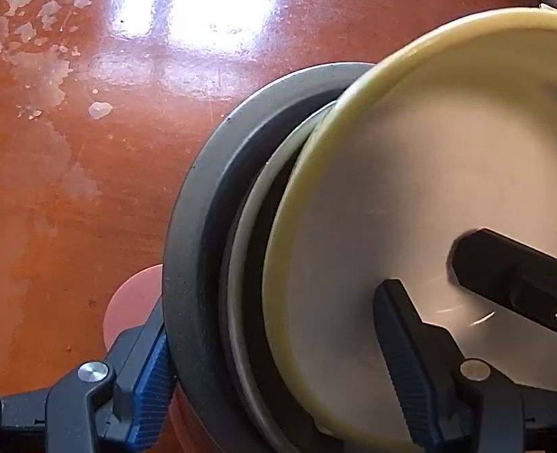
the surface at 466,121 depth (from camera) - 3.9 inches.
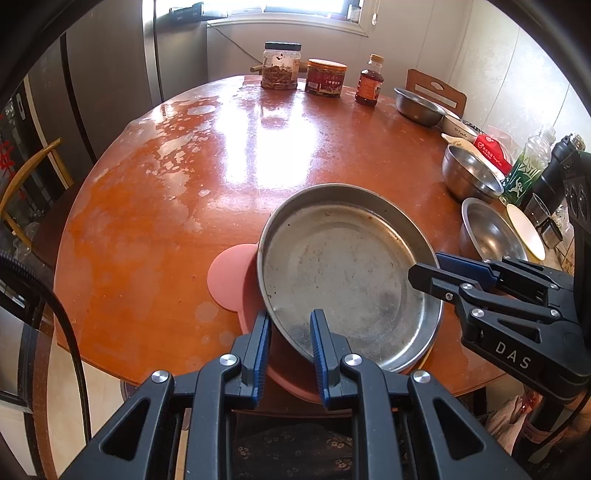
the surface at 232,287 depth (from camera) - 5.2 inches.
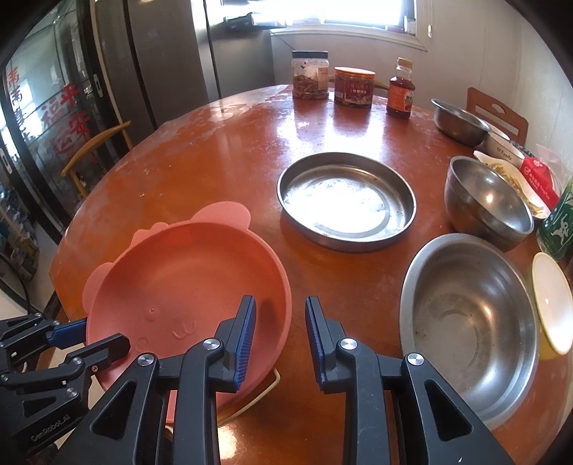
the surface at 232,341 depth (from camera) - 3.2 inches.
